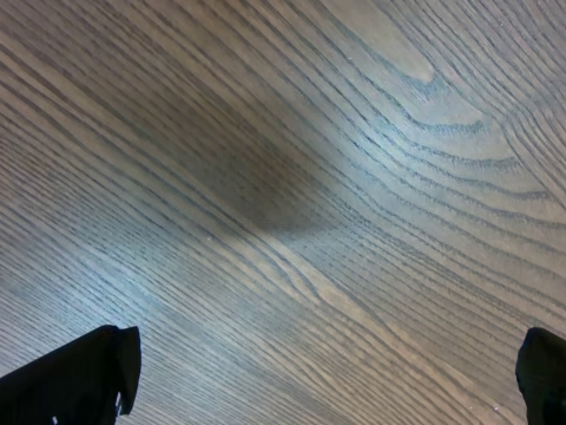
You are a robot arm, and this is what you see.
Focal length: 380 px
**Question:** Looking at this photo, what's the depth of the point at [261, 209]?
a: 10.5 cm
b: 21.4 cm
**Answer:** b: 21.4 cm

**Question:** between the point at [211, 360] and the point at [478, 113] which is further from camera
a: the point at [478, 113]
b: the point at [211, 360]
**Answer:** b: the point at [211, 360]

**Question:** Need depth of the point at [288, 83] from the camera.
a: 19.5 cm
b: 9.0 cm
c: 42.6 cm
**Answer:** a: 19.5 cm

